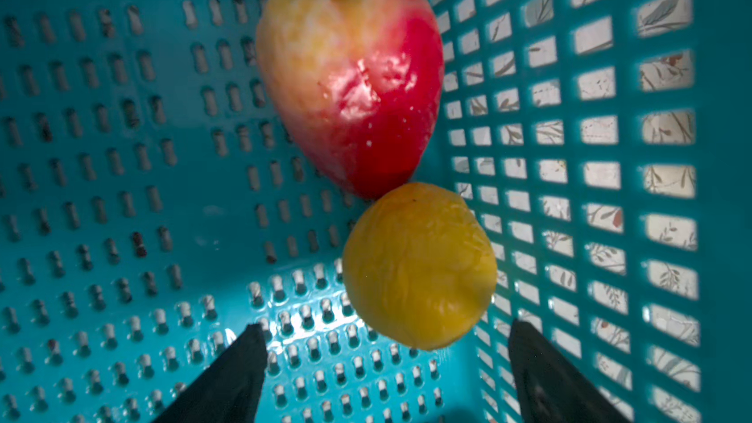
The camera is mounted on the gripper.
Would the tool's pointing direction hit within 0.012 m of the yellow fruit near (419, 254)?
No

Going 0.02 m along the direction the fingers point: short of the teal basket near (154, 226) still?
Yes

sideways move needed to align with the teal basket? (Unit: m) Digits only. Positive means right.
-0.089

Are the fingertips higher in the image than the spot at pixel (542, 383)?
Yes

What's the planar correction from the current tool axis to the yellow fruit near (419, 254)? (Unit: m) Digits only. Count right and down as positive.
[0.011, -0.023]

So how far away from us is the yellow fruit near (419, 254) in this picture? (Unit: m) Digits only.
0.094

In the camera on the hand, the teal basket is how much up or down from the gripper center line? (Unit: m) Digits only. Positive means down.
-0.017

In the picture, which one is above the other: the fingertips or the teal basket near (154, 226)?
The teal basket near (154, 226)

